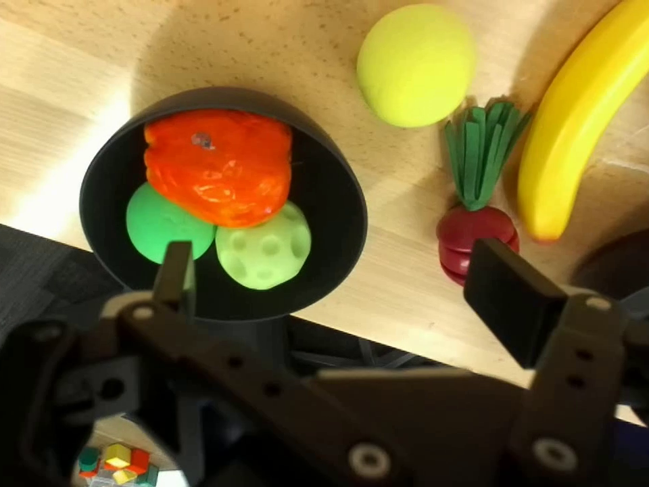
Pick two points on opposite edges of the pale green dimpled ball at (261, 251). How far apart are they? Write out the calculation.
Actual size ≈ 5.9 cm
Endpoints: (222, 266), (310, 233)
Size in the image = √((310 − 222)² + (266 − 233)²) = 94 px
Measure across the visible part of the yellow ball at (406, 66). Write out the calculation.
Actual size ≈ 5.6 cm
Endpoints: (356, 66), (475, 66)
Size in the image = 475 − 356 = 119 px
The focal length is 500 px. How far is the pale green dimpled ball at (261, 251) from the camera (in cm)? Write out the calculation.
Distance from the camera = focal length × actual size / size in the image = 500 × 5.9 / 94 = 31.4 cm
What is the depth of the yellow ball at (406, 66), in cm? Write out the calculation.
Distance from the camera = focal length × actual size / size in the image = 500 × 5.6 / 119 = 23.5 cm
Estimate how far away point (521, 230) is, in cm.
36.3
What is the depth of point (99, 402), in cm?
10.6
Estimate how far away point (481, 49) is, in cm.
27.8
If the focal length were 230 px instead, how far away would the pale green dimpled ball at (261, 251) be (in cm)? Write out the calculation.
Distance from the camera = focal length × actual size / size in the image = 230 × 5.9 / 94 = 14.4 cm
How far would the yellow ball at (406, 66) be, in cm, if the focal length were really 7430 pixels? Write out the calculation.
Distance from the camera = focal length × actual size / size in the image = 7430 × 5.6 / 119 = 349.6 cm
